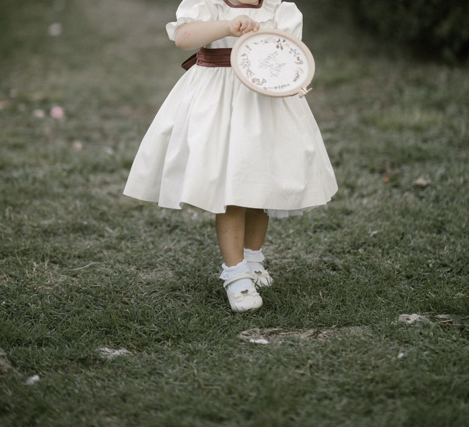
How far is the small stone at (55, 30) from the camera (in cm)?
946.1
